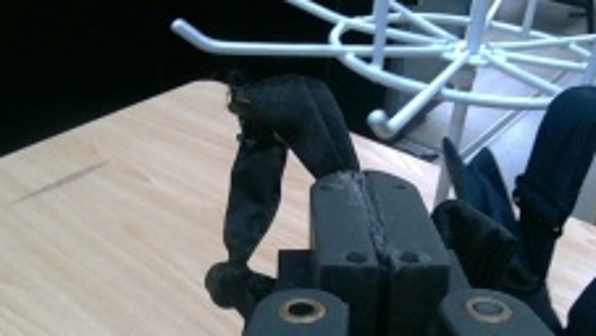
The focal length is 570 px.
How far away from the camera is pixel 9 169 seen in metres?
0.498

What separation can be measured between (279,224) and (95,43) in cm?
95.3

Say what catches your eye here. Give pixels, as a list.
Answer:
- dark strap (276,158)

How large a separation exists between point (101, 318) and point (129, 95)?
43.77 inches

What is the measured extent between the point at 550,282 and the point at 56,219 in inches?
14.61

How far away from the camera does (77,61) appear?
1226 millimetres

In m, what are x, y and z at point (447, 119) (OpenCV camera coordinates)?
(0.541, -0.174, 2.056)

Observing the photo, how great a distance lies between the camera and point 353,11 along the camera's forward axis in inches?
55.48

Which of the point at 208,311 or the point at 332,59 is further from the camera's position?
the point at 332,59

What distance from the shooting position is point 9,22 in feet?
3.477

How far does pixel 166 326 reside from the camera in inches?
13.88

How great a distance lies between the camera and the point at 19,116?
1154 millimetres

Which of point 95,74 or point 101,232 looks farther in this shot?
point 95,74

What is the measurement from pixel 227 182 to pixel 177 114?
14.4 centimetres

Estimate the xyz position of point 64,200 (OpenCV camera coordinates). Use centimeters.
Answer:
(-18.7, 2.7, 46.1)

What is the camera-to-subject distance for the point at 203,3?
146.1cm

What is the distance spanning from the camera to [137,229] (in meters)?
0.433

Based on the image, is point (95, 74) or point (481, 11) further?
point (95, 74)
